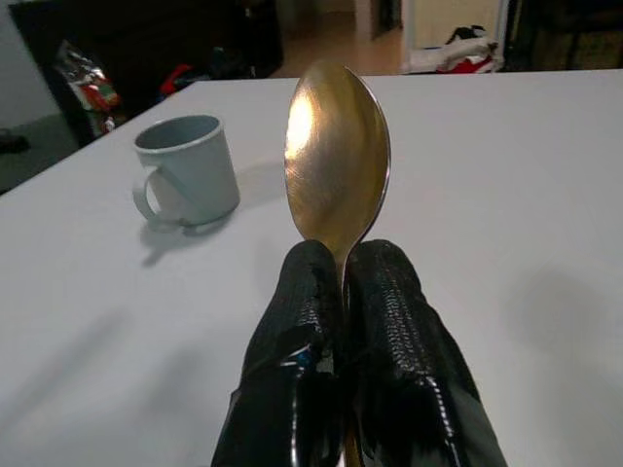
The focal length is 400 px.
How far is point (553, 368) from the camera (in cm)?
20.8
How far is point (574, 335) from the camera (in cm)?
22.2
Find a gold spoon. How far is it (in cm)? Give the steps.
Position in the image: (338, 161)
Opposite edges: (337, 63), (337, 268)
Size in the image = 268 - 63 = 205 px
Actual size ≈ 6.3 cm
Distance = focal length * actual size / size in the image = 400 * 6.3 / 205 = 12.3 cm
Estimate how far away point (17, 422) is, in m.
0.229
